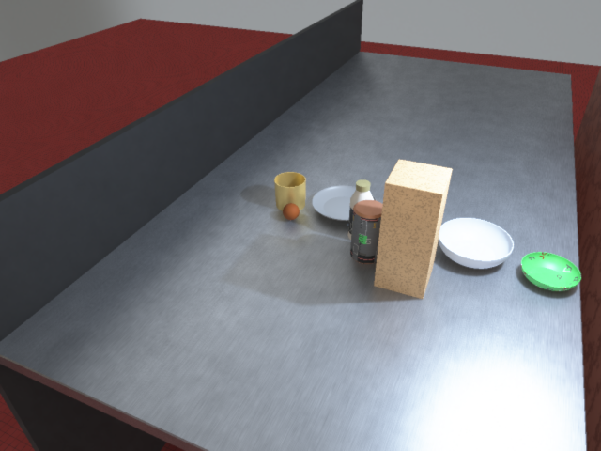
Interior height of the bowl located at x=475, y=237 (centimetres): 4.0 cm
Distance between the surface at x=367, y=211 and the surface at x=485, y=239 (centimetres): 29.9 cm
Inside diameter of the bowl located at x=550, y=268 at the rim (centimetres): 10.5 cm
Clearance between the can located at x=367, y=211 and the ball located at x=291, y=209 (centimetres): 16.1 cm
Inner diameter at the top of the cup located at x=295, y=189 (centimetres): 7.2 cm
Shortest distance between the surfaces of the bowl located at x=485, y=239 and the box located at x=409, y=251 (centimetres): 3.1 cm
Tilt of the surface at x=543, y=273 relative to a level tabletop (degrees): 0°
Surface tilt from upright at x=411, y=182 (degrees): 89°
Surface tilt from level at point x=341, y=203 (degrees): 0°
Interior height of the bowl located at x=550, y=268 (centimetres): 2.4 cm
